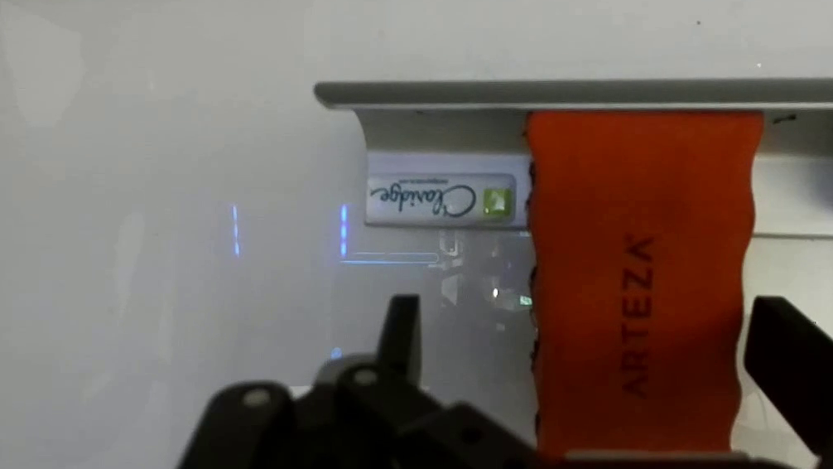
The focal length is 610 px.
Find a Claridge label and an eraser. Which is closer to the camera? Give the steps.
Claridge label: pixel (441, 199), depth ≈ 20.4 cm
Eraser: pixel (641, 281), depth ≈ 15.2 cm
Depths: 15.2 < 20.4
Answer: eraser
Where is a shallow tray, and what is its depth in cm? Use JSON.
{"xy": [654, 91], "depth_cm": 14.7}
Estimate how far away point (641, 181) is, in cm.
15.0
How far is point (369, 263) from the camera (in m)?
0.221
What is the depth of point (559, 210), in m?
0.152
